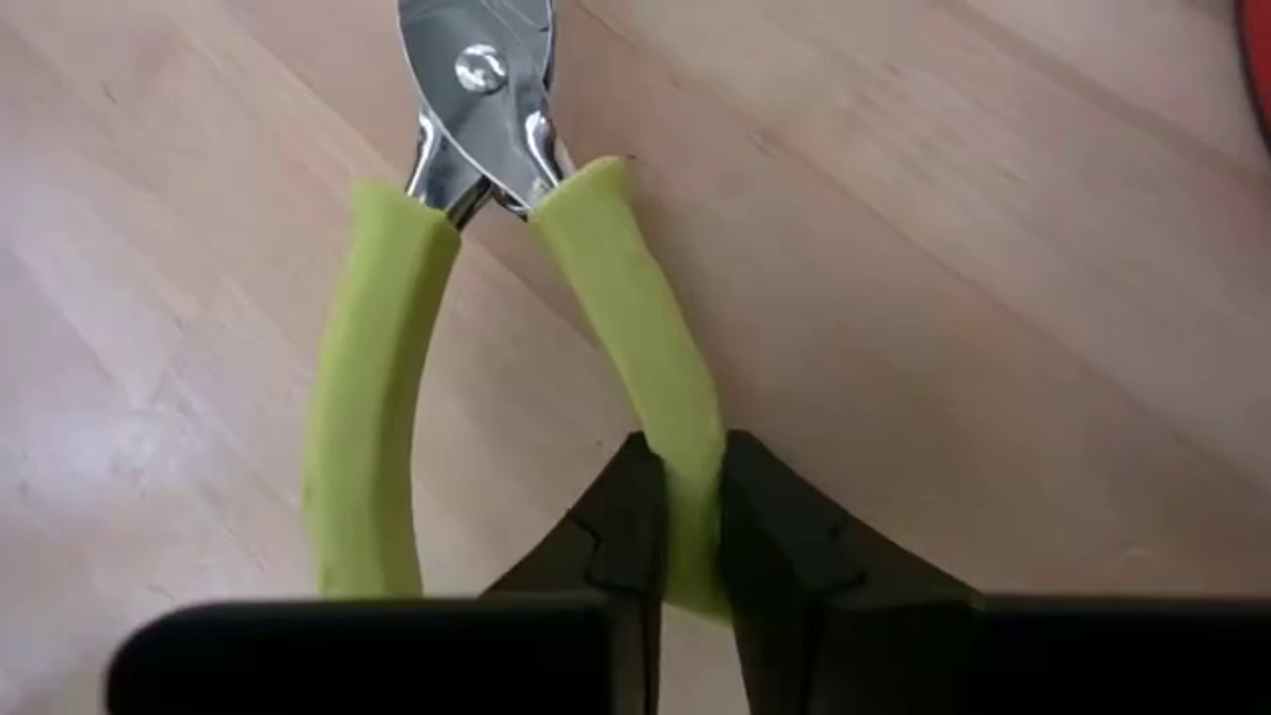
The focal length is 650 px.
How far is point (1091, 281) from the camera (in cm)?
8.9
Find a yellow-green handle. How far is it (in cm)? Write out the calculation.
Location: (580, 219)
Endpoints: (575, 175), (714, 555)
Apparent span = √((714 − 575)² + (555 − 175)²) = 405 px
True span ≈ 5.9 cm
Depth = focal length × true span / apparent span = 650 × 5.9 / 405 = 9.5 cm
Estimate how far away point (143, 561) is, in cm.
15.6
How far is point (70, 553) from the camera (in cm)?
16.6
